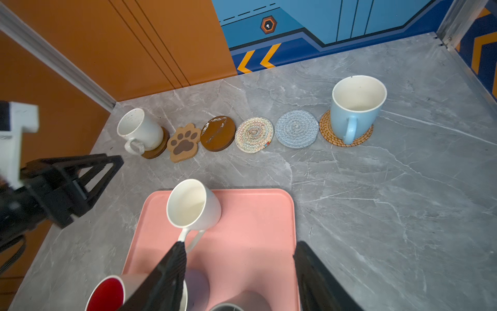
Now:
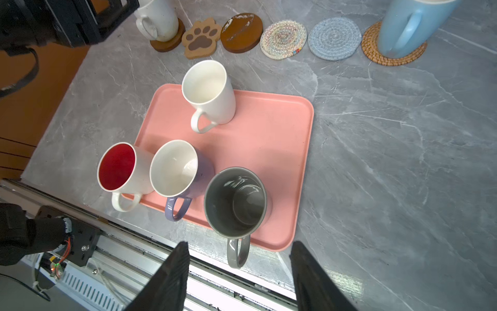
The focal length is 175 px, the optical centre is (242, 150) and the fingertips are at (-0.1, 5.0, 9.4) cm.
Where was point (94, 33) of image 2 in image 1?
[83, 207]
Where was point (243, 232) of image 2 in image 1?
out of view
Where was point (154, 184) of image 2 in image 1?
out of view
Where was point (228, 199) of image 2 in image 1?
out of view
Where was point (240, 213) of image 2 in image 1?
out of view
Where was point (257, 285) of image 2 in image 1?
out of view
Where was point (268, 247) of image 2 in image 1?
out of view
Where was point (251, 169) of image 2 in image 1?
[246, 277]
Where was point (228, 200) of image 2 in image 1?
out of view
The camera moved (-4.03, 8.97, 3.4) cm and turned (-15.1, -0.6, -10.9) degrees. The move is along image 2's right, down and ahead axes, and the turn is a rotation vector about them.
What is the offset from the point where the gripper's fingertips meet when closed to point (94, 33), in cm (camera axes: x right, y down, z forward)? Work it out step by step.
Match in image 1: (83, 207)
Lens distortion: small, but non-square pixels can throw off triangulation
Depth by eye ≈ 19.6 cm
Right of the camera ≈ -16.7 cm
Down from the camera ≈ -12.3 cm
Offset = (right, down, depth) - fingertips = (-16.7, -12.3, 19.6) - (-0.1, 5.0, 9.4) = (-16.6, -17.3, 10.2) cm
Between the fingers? no
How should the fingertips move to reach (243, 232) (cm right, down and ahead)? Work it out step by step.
Match in image 1: out of view, so can't triangulate
Depth by eye ≈ 22.0 cm
Right of the camera ≈ 0.1 cm
Down from the camera ≈ 9.7 cm
Offset = (right, down, depth) - fingertips = (0.1, 9.7, 22.0) - (-0.1, 5.0, 9.4) = (0.2, 4.7, 12.6) cm
Between the fingers? no
